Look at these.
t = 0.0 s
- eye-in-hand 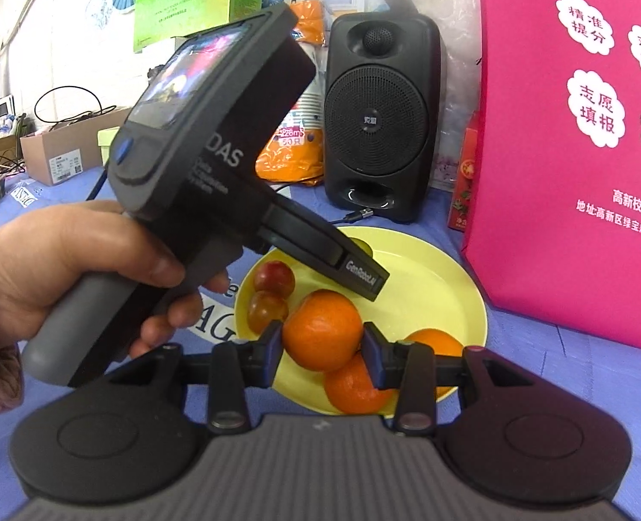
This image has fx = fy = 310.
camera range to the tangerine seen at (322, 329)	12.5 centimetres
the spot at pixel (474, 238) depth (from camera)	21.6 centimetres
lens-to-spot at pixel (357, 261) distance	14.9 centimetres
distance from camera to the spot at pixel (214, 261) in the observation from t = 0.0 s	12.7 centimetres
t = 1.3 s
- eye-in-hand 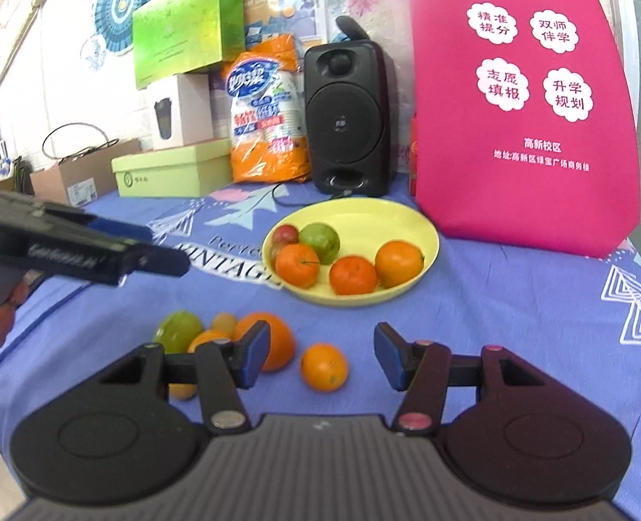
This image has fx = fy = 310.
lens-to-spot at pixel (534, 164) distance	29.1 centimetres
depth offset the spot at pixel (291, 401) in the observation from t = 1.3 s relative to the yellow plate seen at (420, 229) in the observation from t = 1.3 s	-15.3 centimetres
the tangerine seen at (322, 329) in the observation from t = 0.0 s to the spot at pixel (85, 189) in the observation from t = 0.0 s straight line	57.1 centimetres
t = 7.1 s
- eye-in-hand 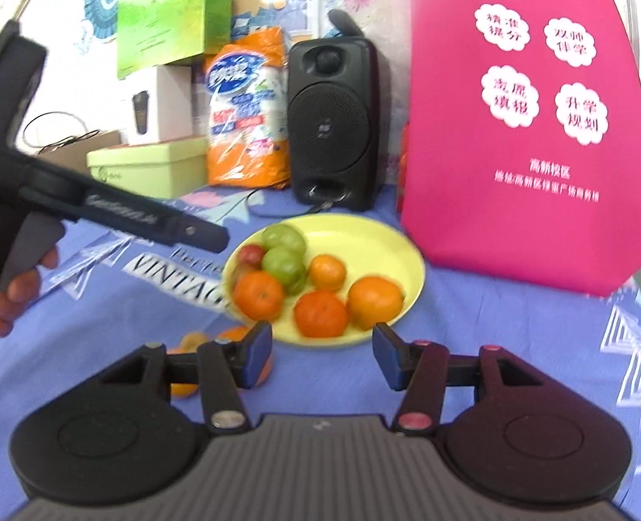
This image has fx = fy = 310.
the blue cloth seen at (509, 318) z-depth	24.3 centimetres
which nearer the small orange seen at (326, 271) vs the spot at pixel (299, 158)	the small orange seen at (326, 271)
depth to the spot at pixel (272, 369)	21.9 centimetres
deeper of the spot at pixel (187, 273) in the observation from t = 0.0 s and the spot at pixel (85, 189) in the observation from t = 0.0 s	the spot at pixel (85, 189) in the observation from t = 0.0 s
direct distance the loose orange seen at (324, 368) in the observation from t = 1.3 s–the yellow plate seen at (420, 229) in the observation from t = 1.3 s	21.7 centimetres
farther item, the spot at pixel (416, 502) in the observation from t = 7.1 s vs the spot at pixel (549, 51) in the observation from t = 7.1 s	the spot at pixel (549, 51) in the observation from t = 7.1 s
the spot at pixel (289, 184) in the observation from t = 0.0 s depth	43.2 centimetres
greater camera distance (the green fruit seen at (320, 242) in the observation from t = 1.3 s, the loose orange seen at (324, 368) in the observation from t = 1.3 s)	the green fruit
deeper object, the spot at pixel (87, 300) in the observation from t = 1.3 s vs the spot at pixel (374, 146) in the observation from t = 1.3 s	the spot at pixel (374, 146) in the observation from t = 1.3 s
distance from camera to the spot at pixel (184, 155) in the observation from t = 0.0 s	7.4 centimetres
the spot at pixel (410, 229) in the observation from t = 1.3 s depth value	36.2 centimetres
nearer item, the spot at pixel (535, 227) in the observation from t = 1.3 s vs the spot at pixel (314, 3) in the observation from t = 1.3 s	the spot at pixel (535, 227) in the observation from t = 1.3 s
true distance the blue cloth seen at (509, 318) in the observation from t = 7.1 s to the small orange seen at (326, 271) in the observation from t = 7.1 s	17.0 centimetres
